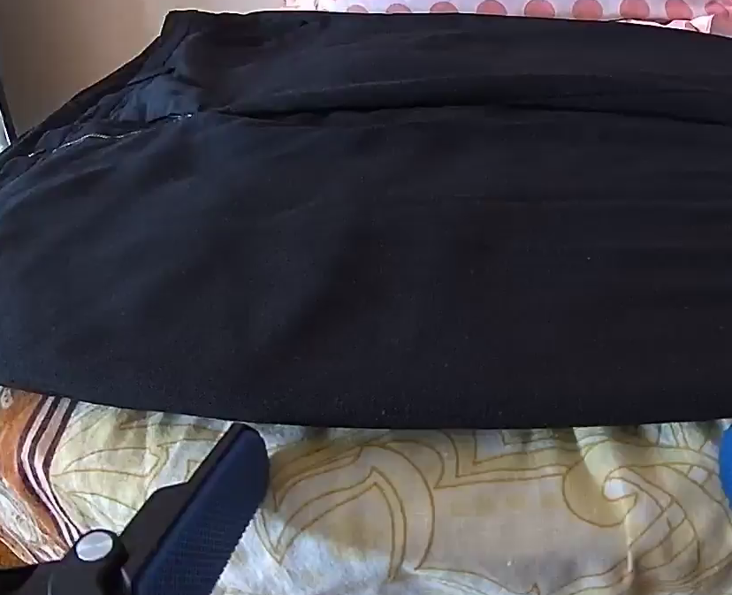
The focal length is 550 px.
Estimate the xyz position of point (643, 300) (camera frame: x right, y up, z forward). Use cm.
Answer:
(7.5, -0.1, 13.4)

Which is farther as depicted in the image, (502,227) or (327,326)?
(502,227)

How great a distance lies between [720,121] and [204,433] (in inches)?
10.74

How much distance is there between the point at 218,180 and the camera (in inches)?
8.89

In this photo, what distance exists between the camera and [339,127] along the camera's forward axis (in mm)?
247

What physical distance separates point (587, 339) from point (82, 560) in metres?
0.119

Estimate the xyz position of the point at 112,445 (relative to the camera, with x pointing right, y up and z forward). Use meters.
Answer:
(-0.069, -0.038, 0.130)

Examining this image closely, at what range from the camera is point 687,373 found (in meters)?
0.110

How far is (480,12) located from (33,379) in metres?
0.457

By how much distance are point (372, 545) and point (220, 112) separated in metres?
0.247

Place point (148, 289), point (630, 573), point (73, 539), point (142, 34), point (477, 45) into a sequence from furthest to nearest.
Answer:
1. point (142, 34)
2. point (477, 45)
3. point (148, 289)
4. point (73, 539)
5. point (630, 573)

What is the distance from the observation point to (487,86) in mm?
252

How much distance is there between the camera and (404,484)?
0.110m

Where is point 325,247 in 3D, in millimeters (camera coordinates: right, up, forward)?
(-13, 15, 172)

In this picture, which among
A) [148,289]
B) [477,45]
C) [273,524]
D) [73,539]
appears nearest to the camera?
[273,524]

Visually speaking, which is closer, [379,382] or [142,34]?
[379,382]

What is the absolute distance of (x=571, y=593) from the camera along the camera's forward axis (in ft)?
0.313

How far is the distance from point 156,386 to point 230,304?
34mm

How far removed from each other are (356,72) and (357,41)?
127 mm

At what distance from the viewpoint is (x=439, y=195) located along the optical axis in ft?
0.628

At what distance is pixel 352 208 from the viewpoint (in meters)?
0.190

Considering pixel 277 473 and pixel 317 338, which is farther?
pixel 317 338

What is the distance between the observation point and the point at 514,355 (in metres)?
0.126
